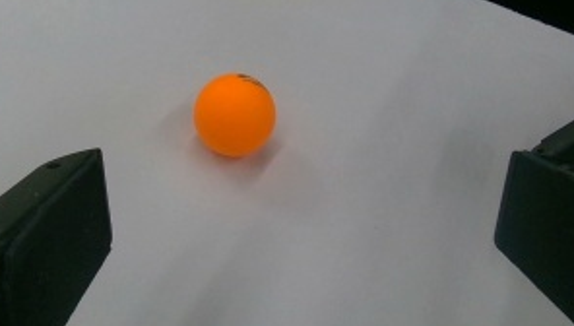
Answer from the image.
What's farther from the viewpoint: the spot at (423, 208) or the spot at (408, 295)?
spot at (423, 208)
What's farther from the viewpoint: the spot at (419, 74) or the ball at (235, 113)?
spot at (419, 74)
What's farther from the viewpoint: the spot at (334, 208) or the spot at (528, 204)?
spot at (334, 208)
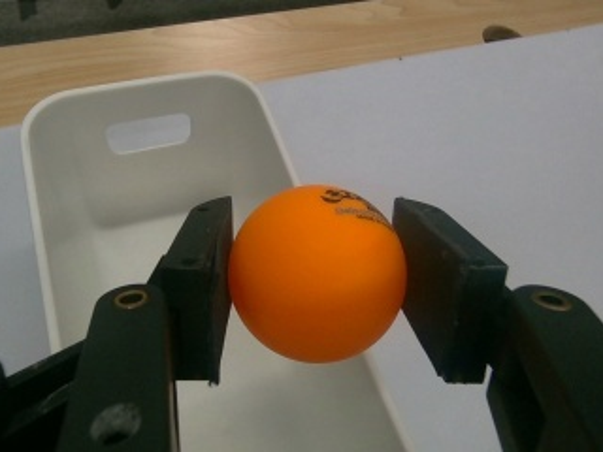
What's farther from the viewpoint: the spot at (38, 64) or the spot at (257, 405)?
spot at (38, 64)
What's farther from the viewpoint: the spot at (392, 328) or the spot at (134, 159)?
spot at (392, 328)
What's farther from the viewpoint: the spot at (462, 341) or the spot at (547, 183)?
spot at (547, 183)
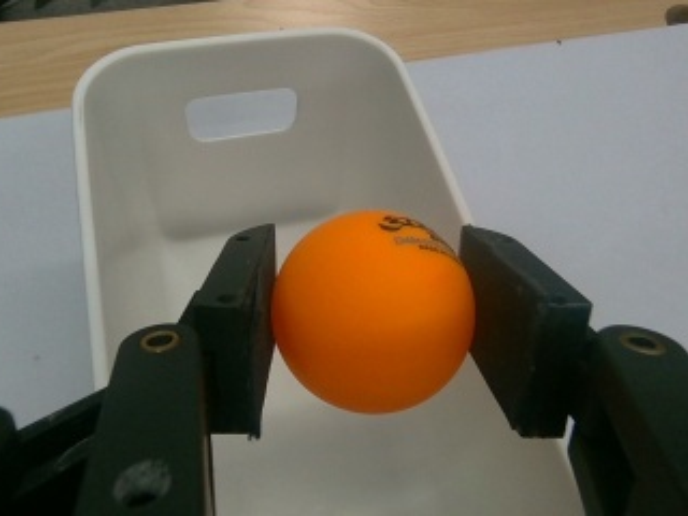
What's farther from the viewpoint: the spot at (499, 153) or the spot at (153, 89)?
spot at (499, 153)
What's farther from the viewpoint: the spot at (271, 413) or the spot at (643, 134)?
spot at (643, 134)
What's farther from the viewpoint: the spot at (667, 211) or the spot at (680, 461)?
spot at (667, 211)
